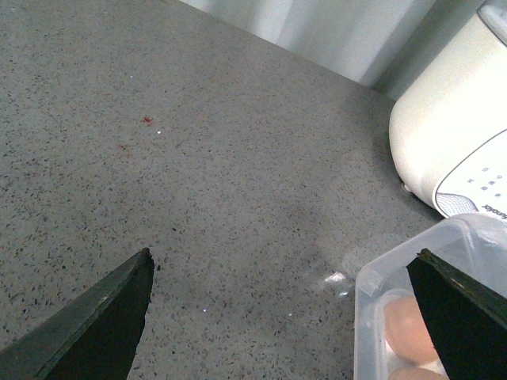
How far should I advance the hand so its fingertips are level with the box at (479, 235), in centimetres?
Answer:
4.0
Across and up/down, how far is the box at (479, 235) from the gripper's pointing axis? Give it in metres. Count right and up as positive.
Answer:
(0.097, -0.020)
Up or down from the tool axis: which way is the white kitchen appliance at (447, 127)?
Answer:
down
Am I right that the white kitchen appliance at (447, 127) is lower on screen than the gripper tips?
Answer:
no
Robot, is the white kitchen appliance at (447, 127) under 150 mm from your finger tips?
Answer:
no
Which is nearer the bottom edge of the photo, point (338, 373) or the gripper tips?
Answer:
point (338, 373)
